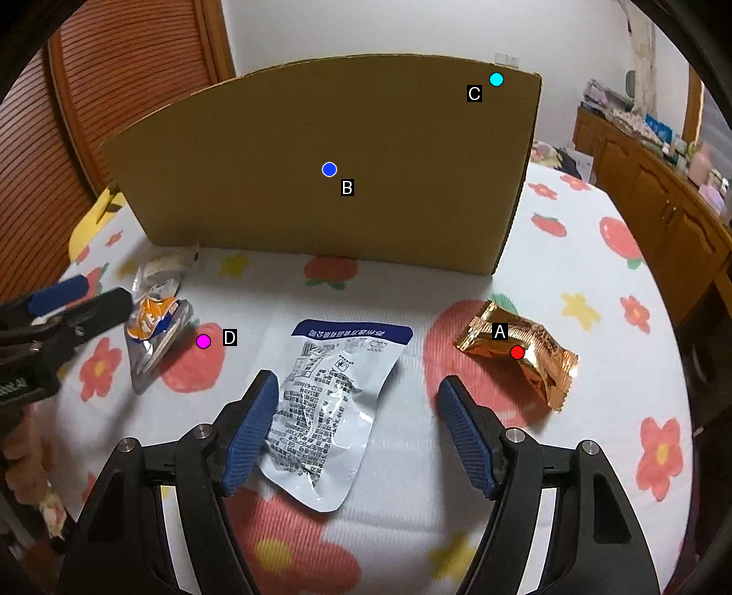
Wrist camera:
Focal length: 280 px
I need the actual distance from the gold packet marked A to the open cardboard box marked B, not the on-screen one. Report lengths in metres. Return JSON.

{"value_m": 0.126}

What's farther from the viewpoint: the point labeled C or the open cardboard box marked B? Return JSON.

{"value": "open cardboard box marked B"}

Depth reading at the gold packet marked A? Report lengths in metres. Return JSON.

{"value_m": 0.112}

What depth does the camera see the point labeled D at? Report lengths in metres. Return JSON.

{"value_m": 0.150}

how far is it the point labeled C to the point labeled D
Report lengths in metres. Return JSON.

{"value_m": 0.199}

